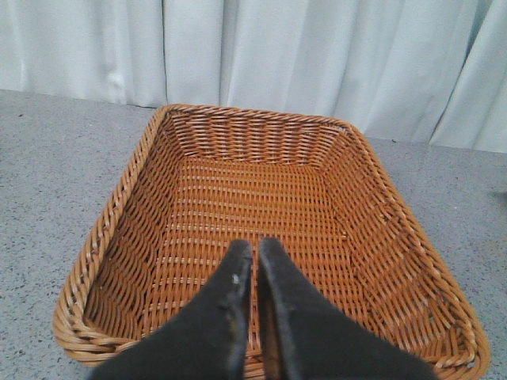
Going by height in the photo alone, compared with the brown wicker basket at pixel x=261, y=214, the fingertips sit lower.
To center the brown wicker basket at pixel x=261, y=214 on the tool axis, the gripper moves 0.012 m right and 0.103 m down.
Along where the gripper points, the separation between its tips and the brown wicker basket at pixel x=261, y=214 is 0.255 m.
